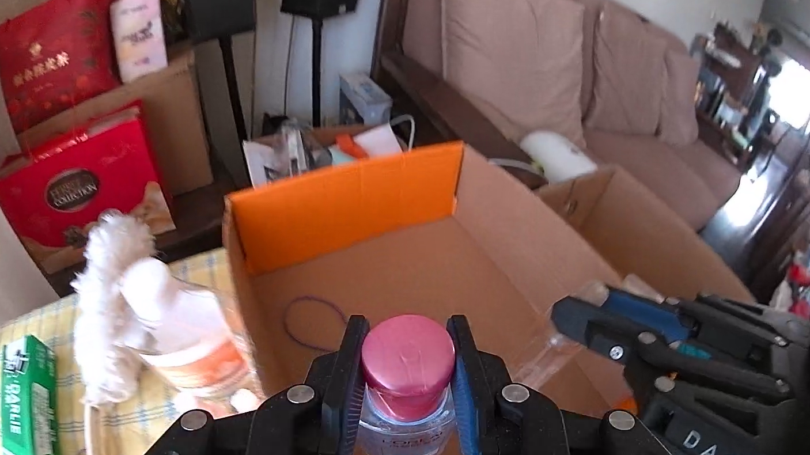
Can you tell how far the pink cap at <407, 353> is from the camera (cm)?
Looks like 10 cm.
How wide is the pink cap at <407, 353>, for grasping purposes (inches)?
Close to 1 in.
